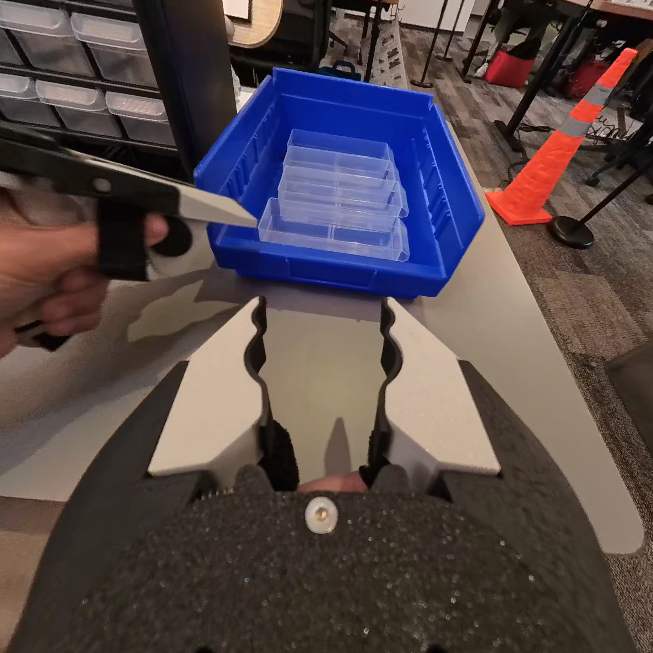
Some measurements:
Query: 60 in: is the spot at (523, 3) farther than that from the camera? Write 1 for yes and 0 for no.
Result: 1
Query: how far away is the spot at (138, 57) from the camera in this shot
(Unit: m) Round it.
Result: 0.23 m
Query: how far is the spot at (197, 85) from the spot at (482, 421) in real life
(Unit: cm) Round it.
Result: 36 cm
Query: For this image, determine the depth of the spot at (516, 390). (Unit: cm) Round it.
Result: 24 cm
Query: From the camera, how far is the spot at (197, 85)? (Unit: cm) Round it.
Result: 26 cm
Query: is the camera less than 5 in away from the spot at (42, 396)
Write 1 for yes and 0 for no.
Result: 0
